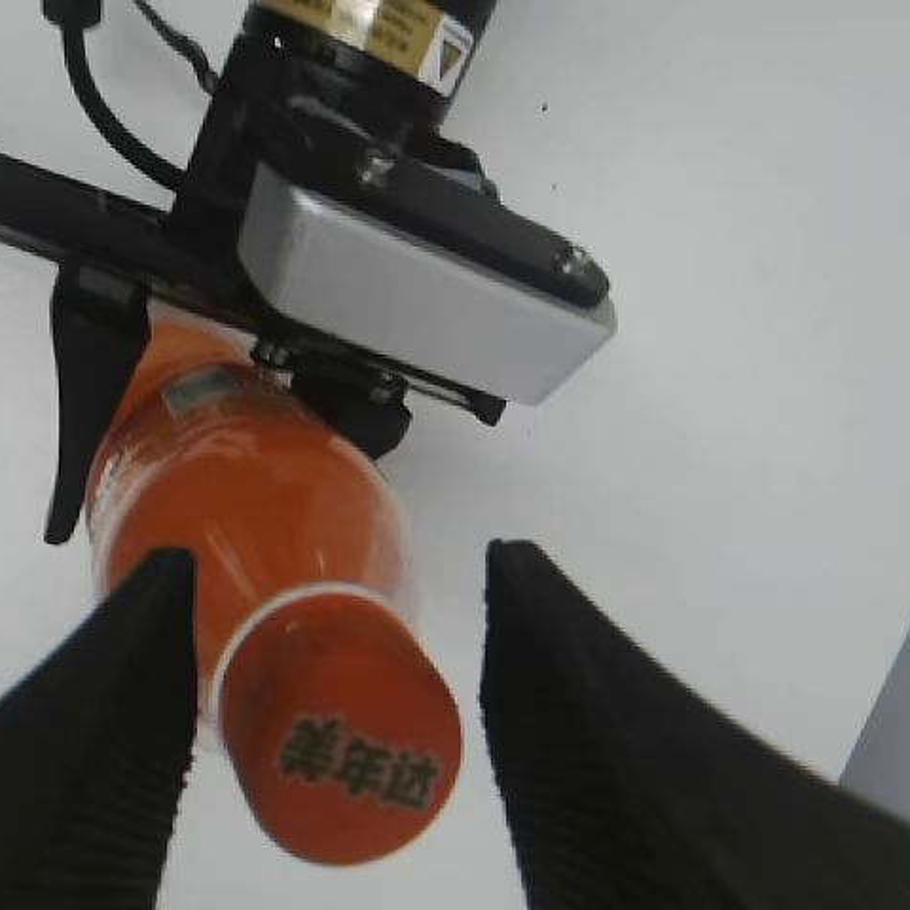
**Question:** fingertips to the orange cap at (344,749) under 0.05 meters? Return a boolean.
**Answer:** True

